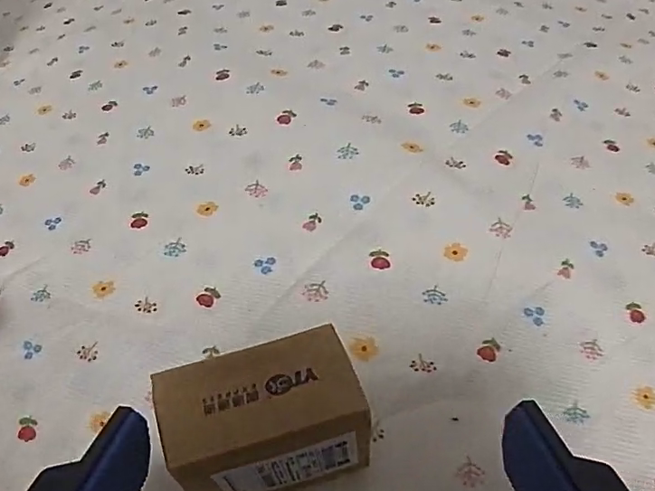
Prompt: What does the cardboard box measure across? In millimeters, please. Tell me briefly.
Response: 46 mm, roughly.

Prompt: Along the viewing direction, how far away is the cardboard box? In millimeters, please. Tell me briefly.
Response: 115 mm.

